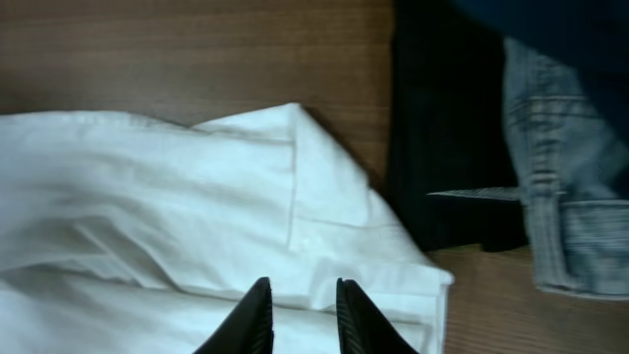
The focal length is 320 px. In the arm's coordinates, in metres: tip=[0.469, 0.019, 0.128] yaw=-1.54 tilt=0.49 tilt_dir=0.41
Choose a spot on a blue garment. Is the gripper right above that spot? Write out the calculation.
Blue garment: pixel (575, 29)
Spot straight below the gripper: (348, 229)
Gap right in the image ≈ 0.095 m
Gap up in the image ≈ 0.094 m
Image right, in the arm's axes = (cos(yaw), sin(yaw)) = (cos(-1.54), sin(-1.54)) = (0.031, -1.000)
Image up, in the arm's axes = (-sin(yaw), cos(yaw)) = (1.000, 0.031)
Move = gap right × image right + gap up × image up = 0.095 × (0.031, -1.000) + 0.094 × (1.000, 0.031) = (0.097, -0.092) m
Goal = tip + move = (0.469, 0.019) + (0.097, -0.092) = (0.566, -0.073) m
Distance to move = √(0.097² + (-0.092)²) = 0.134 m
Lined up (within 0.02 m)? 0.134 ≥ 0.02, so no
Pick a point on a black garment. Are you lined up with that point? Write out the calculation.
Black garment: pixel (448, 153)
Spot straight below the gripper: (348, 229)
Gap right in the image ≈ 0.059 m
Gap up in the image ≈ 0.049 m
Image right, in the arm's axes = (cos(yaw), sin(yaw)) = (cos(-1.54), sin(-1.54)) = (0.031, -1.000)
Image up, in the arm's axes = (-sin(yaw), cos(yaw)) = (1.000, 0.031)
Move = gap right × image right + gap up × image up = 0.059 × (0.031, -1.000) + 0.049 × (1.000, 0.031) = (0.051, -0.057) m
Goal = tip + move = (0.469, 0.019) + (0.051, -0.057) = (0.520, -0.038) m
Distance to move = √(0.051² + (-0.057)²) = 0.076 m
Lined up (within 0.02 m)? 0.076 ≥ 0.02, so no
